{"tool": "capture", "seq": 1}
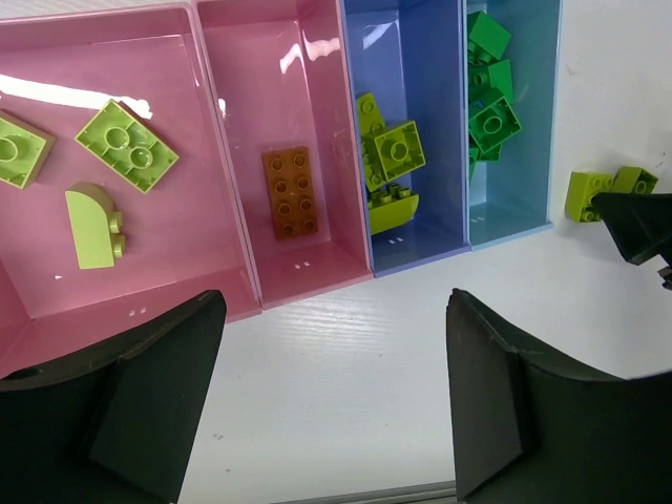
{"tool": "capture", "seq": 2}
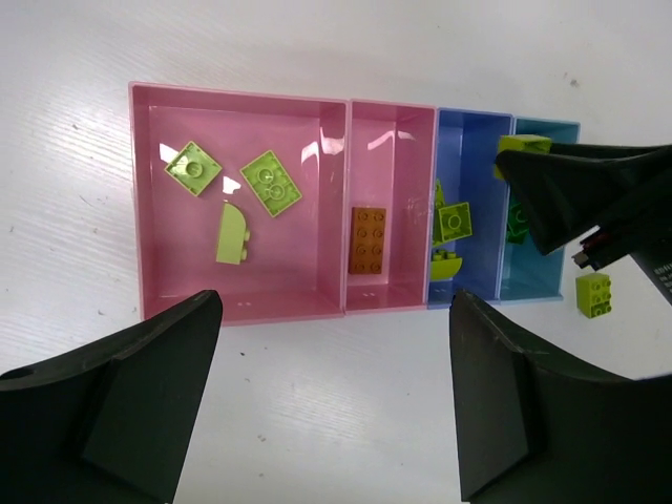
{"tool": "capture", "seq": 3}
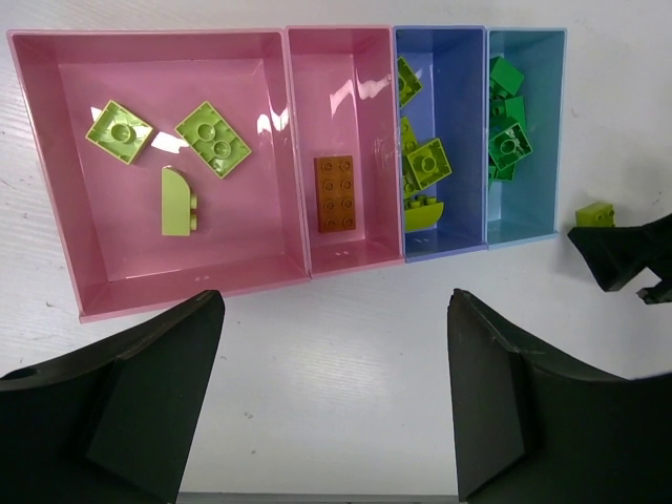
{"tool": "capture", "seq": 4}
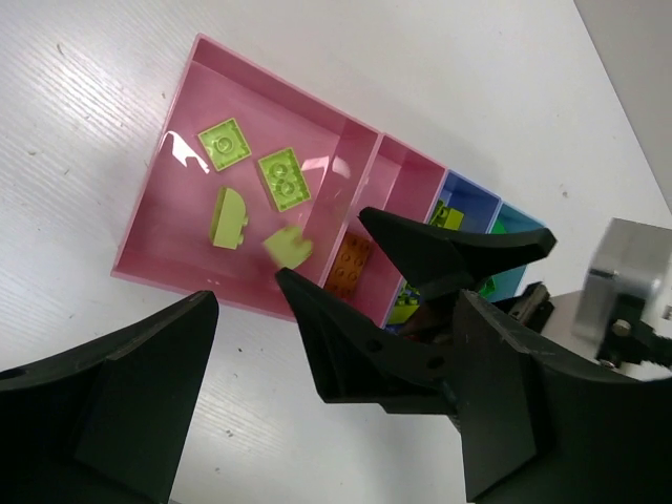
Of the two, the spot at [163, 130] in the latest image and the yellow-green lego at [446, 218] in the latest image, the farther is the yellow-green lego at [446, 218] in the latest image.
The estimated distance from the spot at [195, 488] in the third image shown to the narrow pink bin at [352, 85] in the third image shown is 0.391 m.
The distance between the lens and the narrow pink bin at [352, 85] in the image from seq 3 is 0.342 m.
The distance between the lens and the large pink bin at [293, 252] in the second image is 0.379 m.
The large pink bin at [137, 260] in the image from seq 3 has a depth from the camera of 0.321 m.
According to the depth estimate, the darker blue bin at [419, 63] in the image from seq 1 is 0.284 m from the camera.
